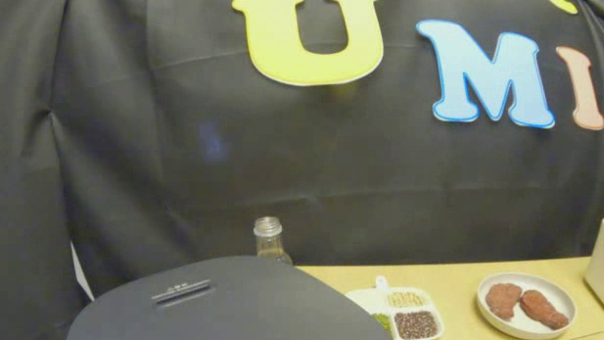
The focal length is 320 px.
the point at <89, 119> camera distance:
0.66 meters.
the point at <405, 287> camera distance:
0.58 meters.
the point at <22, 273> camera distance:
0.45 meters.
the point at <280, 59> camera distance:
0.68 meters.
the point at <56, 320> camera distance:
0.49 meters.
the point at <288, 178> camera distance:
0.71 meters.
